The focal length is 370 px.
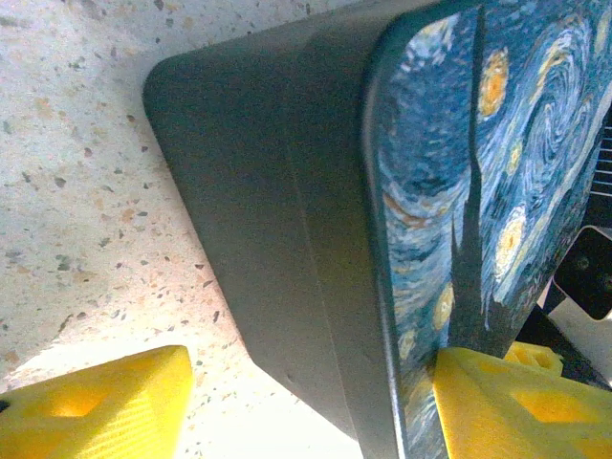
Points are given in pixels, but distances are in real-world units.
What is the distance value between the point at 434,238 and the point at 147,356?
0.218 feet

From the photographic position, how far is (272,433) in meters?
0.17

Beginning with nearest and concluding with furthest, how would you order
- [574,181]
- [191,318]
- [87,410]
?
1. [87,410]
2. [191,318]
3. [574,181]

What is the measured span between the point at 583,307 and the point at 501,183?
170 mm

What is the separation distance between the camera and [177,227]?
0.375 ft

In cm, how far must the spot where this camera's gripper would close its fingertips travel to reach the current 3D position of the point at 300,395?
3.8

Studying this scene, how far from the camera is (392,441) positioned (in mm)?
86

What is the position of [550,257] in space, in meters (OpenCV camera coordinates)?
(0.106, 0.012, 0.160)

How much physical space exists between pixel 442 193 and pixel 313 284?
0.03 metres

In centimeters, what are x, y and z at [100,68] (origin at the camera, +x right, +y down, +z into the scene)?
(-5.0, -3.9, 8.9)

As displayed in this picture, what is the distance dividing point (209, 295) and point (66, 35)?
8.4 centimetres

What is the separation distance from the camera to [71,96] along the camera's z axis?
0.284 feet

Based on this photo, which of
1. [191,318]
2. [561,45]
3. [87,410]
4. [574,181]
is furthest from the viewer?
[574,181]

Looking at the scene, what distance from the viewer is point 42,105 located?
8.3 centimetres

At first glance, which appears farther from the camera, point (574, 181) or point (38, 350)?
point (574, 181)

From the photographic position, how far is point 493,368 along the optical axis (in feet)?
0.25

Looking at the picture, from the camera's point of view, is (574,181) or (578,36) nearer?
(578,36)

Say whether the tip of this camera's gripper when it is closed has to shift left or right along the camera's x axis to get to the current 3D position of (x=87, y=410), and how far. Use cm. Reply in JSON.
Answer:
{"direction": "left", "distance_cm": 4.4}

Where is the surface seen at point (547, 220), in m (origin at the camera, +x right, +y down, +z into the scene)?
(0.088, -0.003, 0.134)

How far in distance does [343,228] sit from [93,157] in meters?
0.07

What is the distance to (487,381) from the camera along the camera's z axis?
0.07 metres

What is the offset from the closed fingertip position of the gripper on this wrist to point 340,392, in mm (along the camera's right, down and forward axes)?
(8, 7, 1)

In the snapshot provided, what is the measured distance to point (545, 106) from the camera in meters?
0.10

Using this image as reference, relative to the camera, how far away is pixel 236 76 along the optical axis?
0.07m

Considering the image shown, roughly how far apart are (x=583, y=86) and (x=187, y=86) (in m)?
0.12

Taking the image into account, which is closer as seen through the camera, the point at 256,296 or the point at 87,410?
the point at 87,410

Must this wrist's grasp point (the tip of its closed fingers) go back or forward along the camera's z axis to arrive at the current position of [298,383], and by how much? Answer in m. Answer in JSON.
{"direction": "forward", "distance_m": 0.026}
